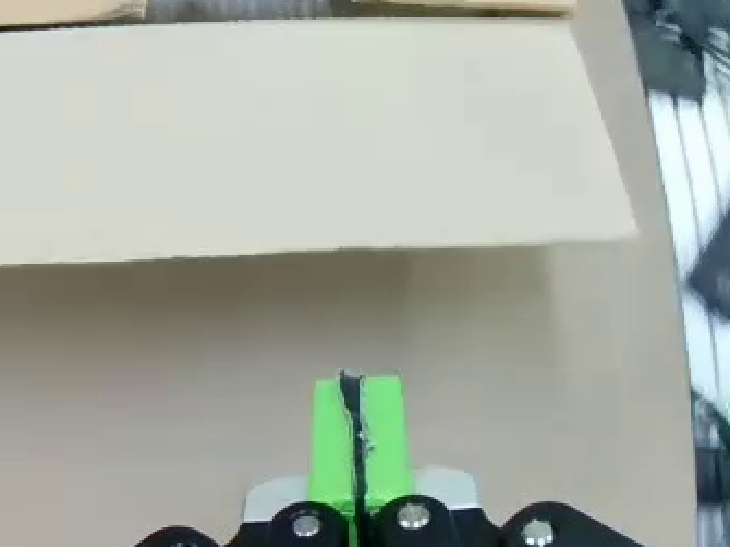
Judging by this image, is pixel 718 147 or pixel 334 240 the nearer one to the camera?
pixel 334 240

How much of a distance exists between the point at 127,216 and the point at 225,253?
0.144 ft

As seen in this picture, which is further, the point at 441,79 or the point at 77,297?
the point at 77,297

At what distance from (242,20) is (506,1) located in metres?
0.139

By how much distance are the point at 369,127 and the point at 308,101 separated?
0.099 ft

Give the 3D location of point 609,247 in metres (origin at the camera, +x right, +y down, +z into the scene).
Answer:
(0.154, -0.015, 0.481)

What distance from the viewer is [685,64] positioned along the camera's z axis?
0.690 meters

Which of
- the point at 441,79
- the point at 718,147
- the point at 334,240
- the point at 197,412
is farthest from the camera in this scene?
the point at 718,147

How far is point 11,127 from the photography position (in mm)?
321

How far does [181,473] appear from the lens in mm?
404

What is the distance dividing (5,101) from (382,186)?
6.90 inches

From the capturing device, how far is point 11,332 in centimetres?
40.8

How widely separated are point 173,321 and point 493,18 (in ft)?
0.784

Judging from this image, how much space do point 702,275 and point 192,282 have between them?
437 mm

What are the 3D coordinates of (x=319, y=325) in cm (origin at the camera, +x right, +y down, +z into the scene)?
(-2.5, 2.9, 43.9)

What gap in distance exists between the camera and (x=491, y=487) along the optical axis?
1.407 ft

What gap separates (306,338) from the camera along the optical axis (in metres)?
0.435

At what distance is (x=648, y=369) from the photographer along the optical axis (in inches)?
18.23

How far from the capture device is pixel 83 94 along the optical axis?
0.333m

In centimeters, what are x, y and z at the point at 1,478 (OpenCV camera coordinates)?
(-19.3, 11.4, 38.6)

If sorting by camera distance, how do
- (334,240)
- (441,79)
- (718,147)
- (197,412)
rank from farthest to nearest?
1. (718,147)
2. (197,412)
3. (441,79)
4. (334,240)

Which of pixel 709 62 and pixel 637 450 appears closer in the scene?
pixel 637 450

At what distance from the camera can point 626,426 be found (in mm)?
451
